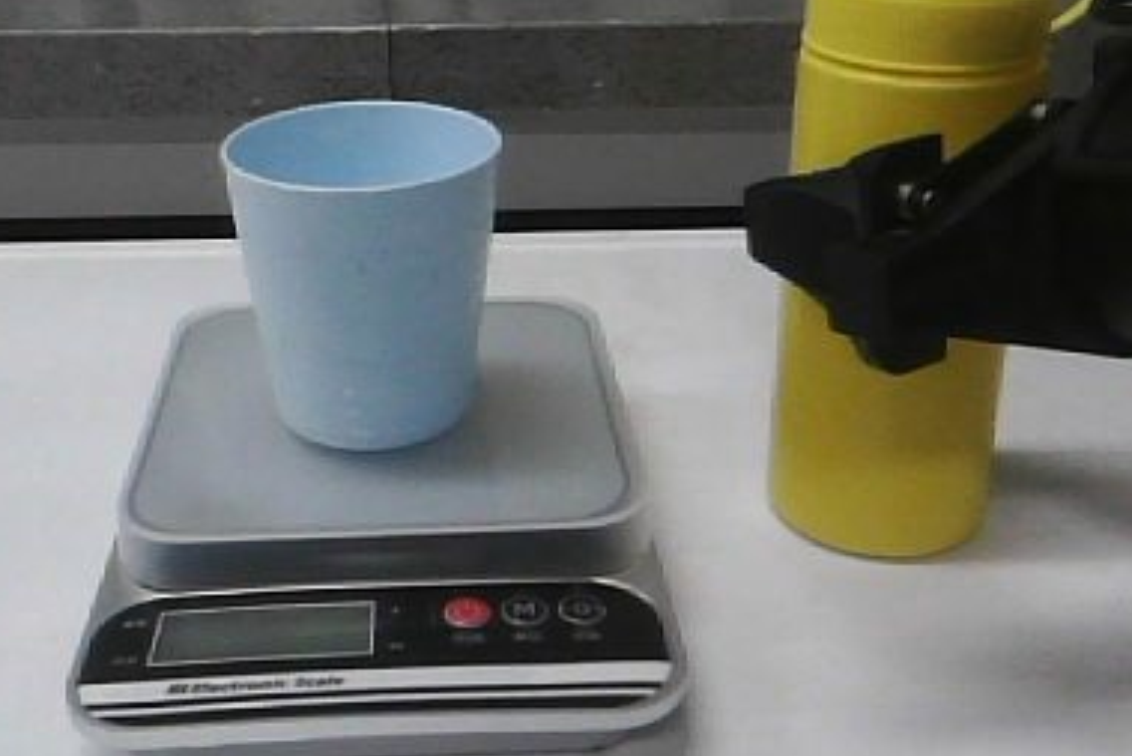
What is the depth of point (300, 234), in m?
0.375
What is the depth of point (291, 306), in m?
0.389
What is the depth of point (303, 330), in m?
0.391
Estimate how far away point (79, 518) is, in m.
0.448
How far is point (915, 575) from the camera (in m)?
0.415
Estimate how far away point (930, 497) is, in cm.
41.4
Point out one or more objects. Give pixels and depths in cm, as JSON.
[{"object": "silver electronic kitchen scale", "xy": [267, 590], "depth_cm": 37.6}]
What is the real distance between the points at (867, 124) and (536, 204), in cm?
30.9
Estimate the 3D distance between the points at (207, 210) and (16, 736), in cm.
35.0
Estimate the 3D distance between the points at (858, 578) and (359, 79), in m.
0.327
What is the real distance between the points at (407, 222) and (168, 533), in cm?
10.1
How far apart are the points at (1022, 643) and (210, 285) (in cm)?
36.1
